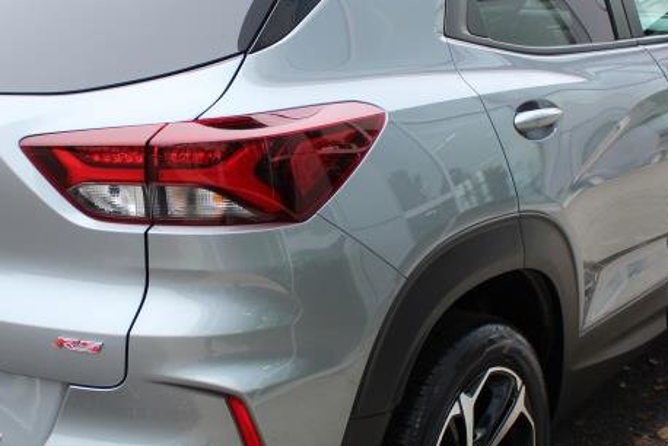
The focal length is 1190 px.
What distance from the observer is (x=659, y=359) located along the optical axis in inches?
193

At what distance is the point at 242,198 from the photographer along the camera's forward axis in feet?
7.33

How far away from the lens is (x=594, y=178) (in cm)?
322

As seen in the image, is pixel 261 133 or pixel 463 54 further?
pixel 463 54

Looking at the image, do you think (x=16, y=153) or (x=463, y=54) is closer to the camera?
(x=16, y=153)

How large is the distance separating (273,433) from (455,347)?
59 centimetres

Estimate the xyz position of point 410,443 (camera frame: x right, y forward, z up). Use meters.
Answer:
(0.16, 2.56, -0.48)

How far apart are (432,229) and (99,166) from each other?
0.73 meters

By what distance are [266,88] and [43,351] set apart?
26.6 inches

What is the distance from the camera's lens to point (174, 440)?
7.31 ft

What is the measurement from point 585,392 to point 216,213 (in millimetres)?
1608

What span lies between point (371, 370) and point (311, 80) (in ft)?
1.98

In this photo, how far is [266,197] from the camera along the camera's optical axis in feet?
7.38

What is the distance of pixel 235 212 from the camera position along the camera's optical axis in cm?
223

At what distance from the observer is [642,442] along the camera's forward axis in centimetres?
411

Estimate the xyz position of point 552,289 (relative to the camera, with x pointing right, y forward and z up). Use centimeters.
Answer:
(56, 310, -17)

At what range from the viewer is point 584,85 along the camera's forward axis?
128 inches

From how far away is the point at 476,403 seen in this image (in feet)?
9.23

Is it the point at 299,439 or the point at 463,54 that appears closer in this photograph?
the point at 299,439

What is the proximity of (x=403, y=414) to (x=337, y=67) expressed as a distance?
761 mm

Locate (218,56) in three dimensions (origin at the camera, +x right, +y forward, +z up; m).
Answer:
(-0.23, 2.39, 0.33)
